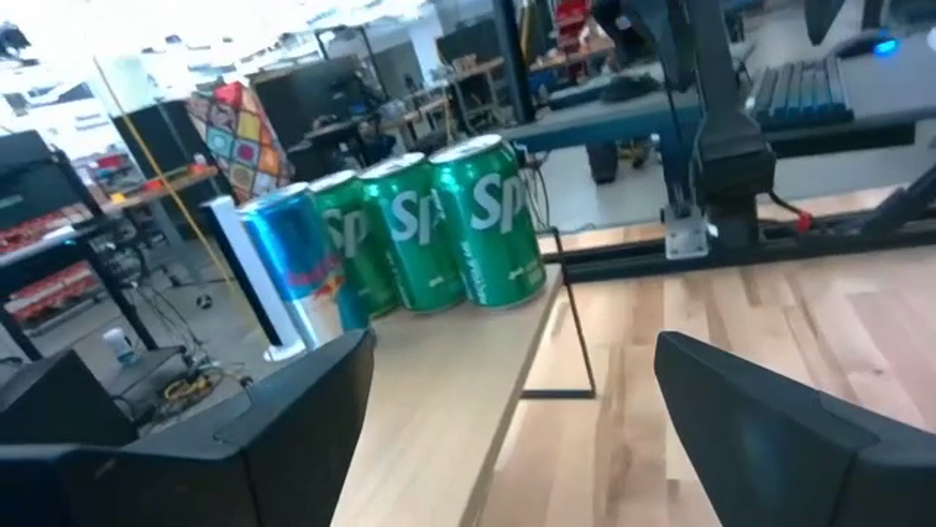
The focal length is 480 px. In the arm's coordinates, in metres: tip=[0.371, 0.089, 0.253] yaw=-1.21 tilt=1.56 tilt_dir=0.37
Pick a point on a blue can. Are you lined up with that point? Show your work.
Blue can: pixel (284, 221)
Where the gripper would land if lowered straight down: below the picture
Gap right in the picture ≈ -0.136 m
Gap up in the picture ≈ 0.205 m
Picture right, in the arm's axes = (cos(yaw), sin(yaw)) = (cos(-1.21), sin(-1.21)) = (0.353, -0.936)
Picture up, in the arm's axes = (-sin(yaw), cos(yaw)) = (0.936, 0.353)
Move = gap right · picture right + gap up · picture up = -0.136 · (0.353, -0.936) + 0.205 · (0.936, 0.353) = (0.144, 0.200) m
Goal = tip + move = (0.371, 0.089) + (0.144, 0.200) = (0.515, 0.289) m
Distance to move = √(0.144² + 0.200²) = 0.246 m
Lined up (within 0.02 m)? 0.246 ≥ 0.02, so no
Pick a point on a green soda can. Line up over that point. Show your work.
Green soda can: pixel (478, 188)
Where the gripper would land if lowered straight down: below the picture
Gap right in the picture ≈ -0.009 m
Gap up in the picture ≈ 0.227 m
Picture right, in the arm's axes = (cos(yaw), sin(yaw)) = (cos(-1.21), sin(-1.21)) = (0.353, -0.936)
Picture up, in the arm's axes = (-sin(yaw), cos(yaw)) = (0.936, 0.353)
Move = gap right · picture right + gap up · picture up = -0.009 · (0.353, -0.936) + 0.227 · (0.936, 0.353) = (0.209, 0.089) m
Goal = tip + move = (0.371, 0.089) + (0.209, 0.089) = (0.580, 0.178) m
Distance to move = √(0.209² + 0.089²) = 0.227 m
Lined up to begin with (within 0.02 m)? 0.227 ≥ 0.02, so no
